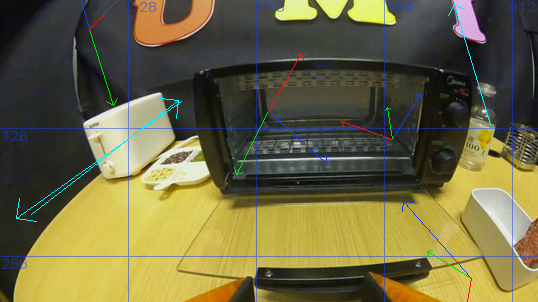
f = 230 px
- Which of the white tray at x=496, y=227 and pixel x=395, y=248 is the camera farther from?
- Pixel x=395, y=248.
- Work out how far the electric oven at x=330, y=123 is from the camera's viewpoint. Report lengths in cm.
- Roughly 42.1 cm.
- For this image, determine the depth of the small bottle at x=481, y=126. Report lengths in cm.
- 24.7 cm.
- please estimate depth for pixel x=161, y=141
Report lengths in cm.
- The camera is 51.6 cm from pixel x=161, y=141.
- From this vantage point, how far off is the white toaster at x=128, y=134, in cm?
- About 40.0 cm.
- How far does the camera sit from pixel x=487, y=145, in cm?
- About 25.0 cm from the camera.
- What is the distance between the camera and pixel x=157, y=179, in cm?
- Around 36.6 cm.
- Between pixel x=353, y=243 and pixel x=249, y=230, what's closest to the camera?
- Looks like pixel x=353, y=243.
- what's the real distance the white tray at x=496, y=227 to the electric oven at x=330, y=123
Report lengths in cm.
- About 34.4 cm, straight-line.
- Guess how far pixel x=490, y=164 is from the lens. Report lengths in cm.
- About 29.3 cm.
